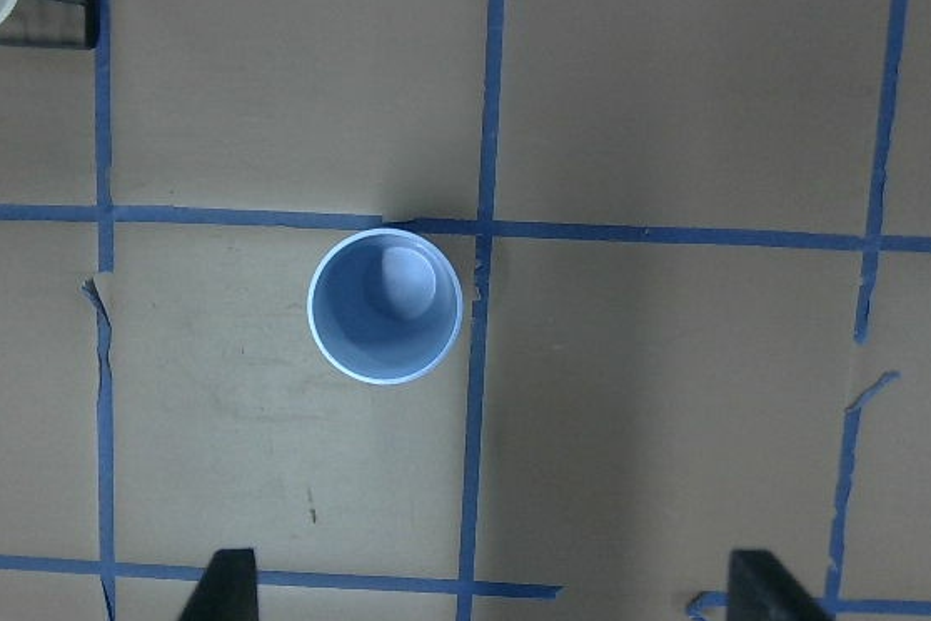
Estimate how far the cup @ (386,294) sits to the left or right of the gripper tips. 4.1 centimeters to the left
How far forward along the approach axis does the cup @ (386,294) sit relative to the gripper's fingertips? 33.5 centimeters
